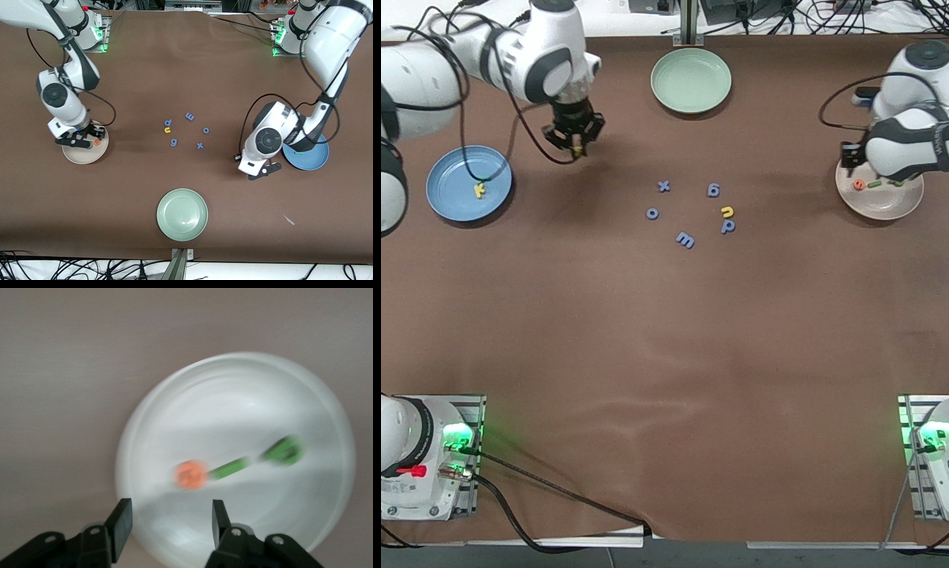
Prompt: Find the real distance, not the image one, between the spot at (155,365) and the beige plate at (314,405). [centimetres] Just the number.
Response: 14.5

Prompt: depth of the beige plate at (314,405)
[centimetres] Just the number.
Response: 19.6

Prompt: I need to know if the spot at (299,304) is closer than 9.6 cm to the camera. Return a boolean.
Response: False

